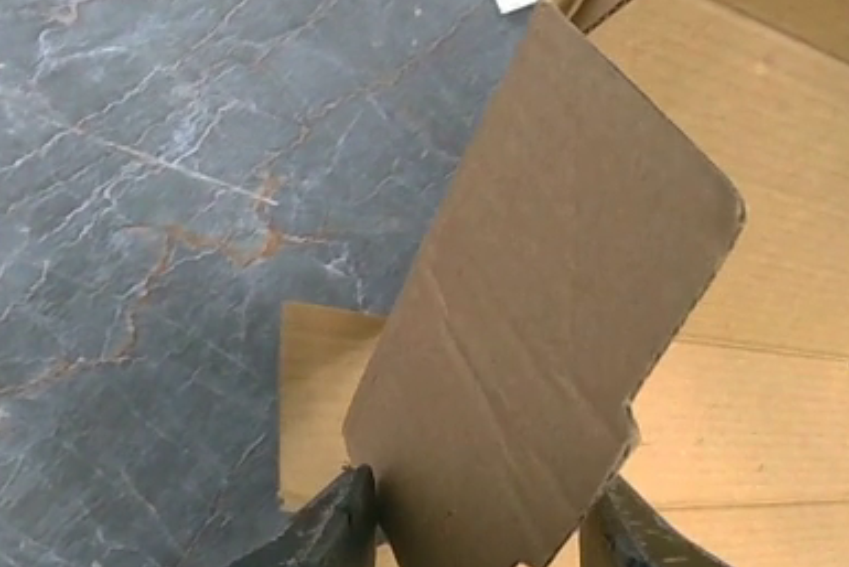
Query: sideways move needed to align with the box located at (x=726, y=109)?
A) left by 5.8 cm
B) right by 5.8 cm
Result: B)
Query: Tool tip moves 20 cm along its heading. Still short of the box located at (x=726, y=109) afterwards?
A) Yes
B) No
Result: B)
